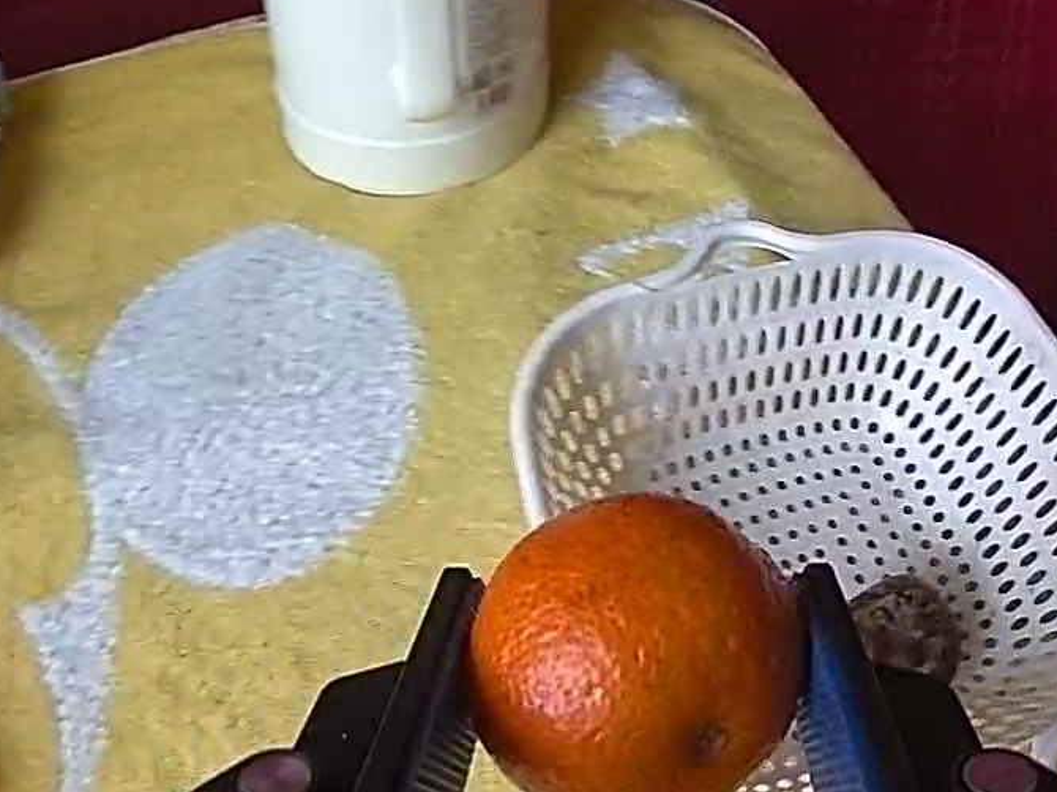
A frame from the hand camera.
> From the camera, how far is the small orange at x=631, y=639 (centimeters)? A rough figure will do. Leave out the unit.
10
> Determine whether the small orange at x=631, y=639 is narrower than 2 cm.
no
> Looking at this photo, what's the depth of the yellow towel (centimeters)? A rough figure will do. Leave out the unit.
31
